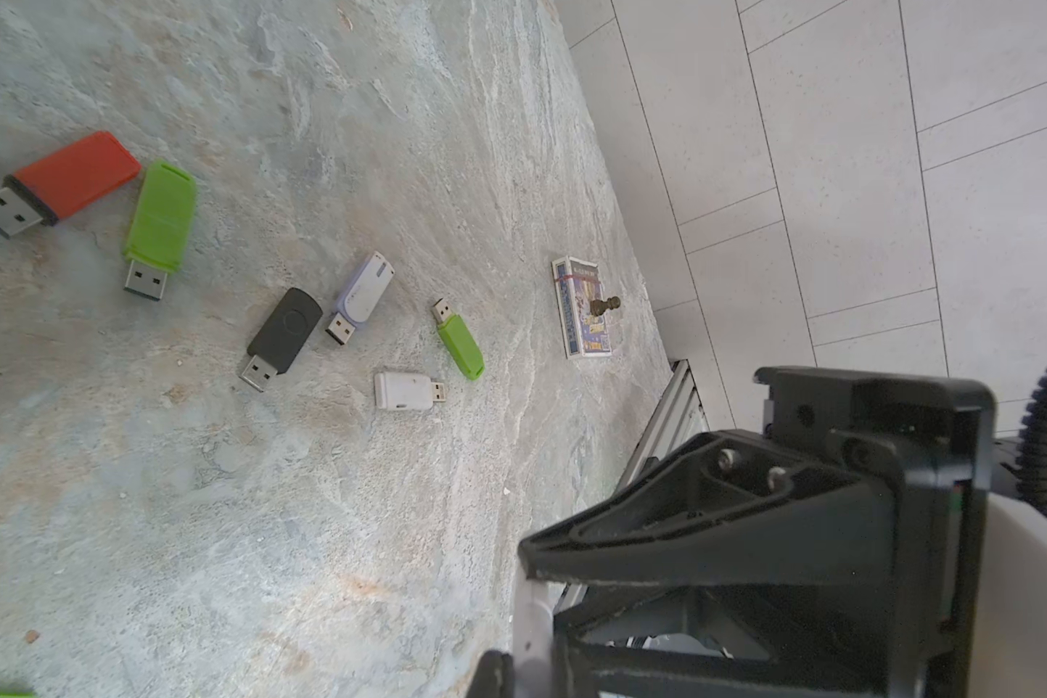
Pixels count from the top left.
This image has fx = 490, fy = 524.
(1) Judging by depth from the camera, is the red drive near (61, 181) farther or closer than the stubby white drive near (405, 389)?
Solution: closer
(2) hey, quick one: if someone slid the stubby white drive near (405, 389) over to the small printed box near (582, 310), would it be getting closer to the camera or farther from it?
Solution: farther
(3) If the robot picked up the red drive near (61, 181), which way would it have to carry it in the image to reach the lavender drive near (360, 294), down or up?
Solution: down
